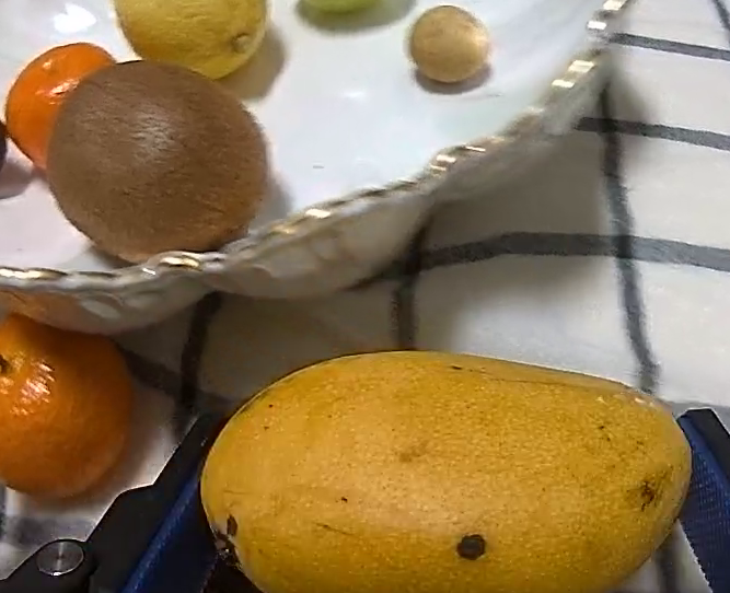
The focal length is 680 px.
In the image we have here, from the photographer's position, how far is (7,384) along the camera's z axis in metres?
0.14

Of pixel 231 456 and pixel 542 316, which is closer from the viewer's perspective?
pixel 231 456

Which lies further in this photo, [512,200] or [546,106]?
[512,200]

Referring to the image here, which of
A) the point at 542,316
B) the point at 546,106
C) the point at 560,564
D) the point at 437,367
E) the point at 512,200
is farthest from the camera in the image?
the point at 512,200

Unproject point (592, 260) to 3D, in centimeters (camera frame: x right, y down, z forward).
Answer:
(6.5, -1.0, 18.6)

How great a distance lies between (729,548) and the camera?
8.2cm

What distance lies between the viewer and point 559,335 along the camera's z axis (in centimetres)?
17.4

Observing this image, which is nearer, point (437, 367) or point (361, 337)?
point (437, 367)

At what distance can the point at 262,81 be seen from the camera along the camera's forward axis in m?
0.24

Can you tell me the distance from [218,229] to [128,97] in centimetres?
4.2

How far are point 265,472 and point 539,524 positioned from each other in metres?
0.04

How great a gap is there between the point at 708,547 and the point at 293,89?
19.7 cm

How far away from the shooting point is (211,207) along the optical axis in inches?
6.53

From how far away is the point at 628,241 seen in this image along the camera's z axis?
0.616 feet

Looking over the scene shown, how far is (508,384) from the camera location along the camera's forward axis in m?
0.10

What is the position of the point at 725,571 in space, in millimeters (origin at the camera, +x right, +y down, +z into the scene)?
(51, 42, 83)

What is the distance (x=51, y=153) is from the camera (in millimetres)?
170

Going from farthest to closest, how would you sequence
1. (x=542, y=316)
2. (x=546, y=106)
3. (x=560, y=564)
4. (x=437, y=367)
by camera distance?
(x=542, y=316) → (x=546, y=106) → (x=437, y=367) → (x=560, y=564)

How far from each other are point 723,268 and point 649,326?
3.3 centimetres

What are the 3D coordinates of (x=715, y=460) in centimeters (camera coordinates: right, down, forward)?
(5.3, 2.6, 9.3)

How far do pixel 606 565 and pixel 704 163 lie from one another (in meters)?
0.16

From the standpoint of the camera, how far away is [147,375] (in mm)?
183

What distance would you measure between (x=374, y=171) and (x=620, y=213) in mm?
75
